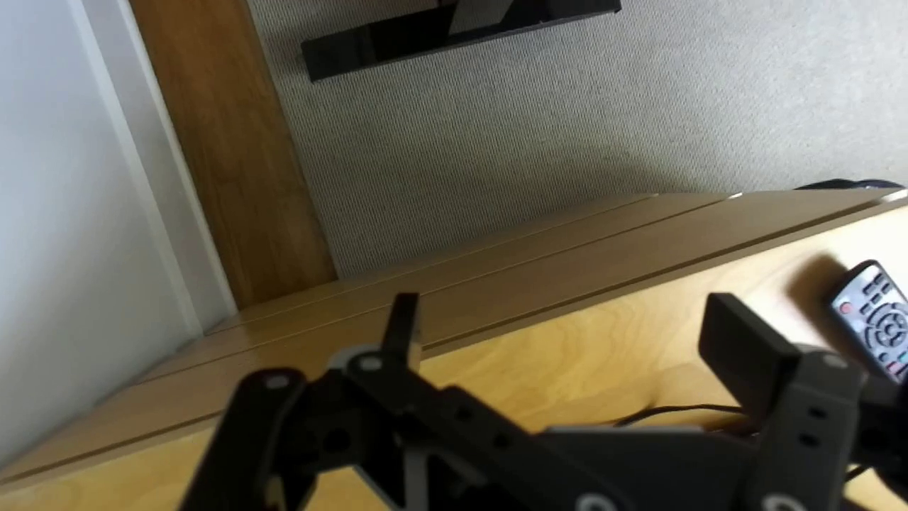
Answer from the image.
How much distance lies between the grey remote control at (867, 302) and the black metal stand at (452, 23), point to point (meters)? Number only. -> 0.835
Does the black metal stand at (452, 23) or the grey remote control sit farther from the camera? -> black metal stand
